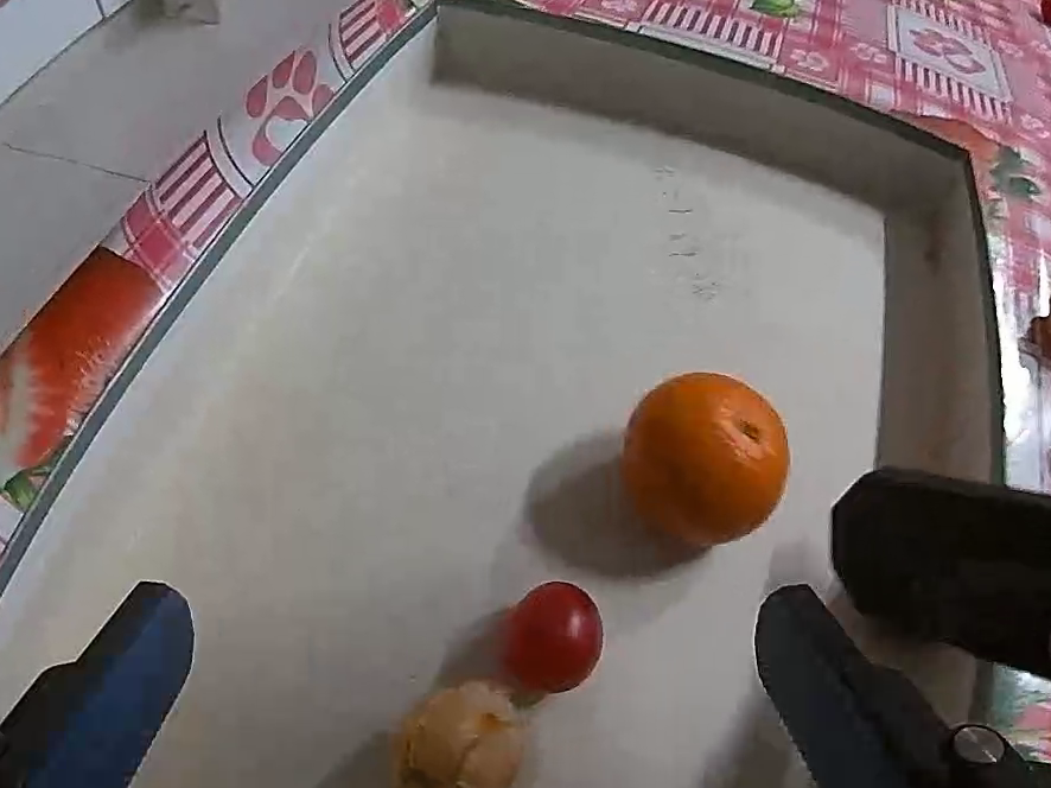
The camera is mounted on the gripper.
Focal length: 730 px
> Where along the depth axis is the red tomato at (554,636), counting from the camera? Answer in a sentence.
The depth of the red tomato at (554,636) is 14cm.
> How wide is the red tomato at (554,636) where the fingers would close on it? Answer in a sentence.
The physical width of the red tomato at (554,636) comes out to 2cm.
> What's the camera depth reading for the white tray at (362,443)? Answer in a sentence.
The range from the camera to the white tray at (362,443) is 19cm.
